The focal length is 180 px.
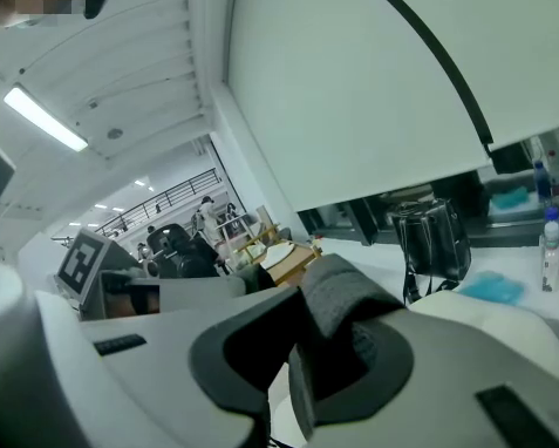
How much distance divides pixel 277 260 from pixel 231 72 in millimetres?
1954

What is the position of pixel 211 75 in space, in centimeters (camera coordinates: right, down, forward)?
(-84.8, -166.0, 159.5)

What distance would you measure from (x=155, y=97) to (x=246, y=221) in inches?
94.93

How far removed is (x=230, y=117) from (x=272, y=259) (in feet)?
5.543

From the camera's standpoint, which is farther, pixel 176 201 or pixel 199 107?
pixel 176 201

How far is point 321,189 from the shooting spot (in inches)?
45.79

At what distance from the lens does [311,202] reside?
141.9 cm

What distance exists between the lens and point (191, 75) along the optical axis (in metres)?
1.717

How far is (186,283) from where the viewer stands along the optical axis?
0.474 feet

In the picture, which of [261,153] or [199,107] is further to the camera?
[199,107]

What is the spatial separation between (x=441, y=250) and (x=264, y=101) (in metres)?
1.481

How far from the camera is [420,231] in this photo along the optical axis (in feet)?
1.678

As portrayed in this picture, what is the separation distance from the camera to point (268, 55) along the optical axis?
84.7 cm

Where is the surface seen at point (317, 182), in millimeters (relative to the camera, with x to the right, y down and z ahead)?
(255, -284, 1169)

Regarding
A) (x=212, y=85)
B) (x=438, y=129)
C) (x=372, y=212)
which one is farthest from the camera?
(x=212, y=85)

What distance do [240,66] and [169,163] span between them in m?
4.781

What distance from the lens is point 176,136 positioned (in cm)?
260.3

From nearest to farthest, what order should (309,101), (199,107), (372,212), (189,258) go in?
(309,101)
(372,212)
(189,258)
(199,107)

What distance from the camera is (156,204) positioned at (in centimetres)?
530.1

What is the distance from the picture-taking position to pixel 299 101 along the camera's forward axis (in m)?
0.861

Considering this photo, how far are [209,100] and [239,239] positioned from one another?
228.2cm

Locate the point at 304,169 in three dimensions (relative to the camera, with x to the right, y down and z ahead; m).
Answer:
(0.175, -0.395, 1.235)

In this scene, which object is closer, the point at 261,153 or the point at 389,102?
the point at 389,102
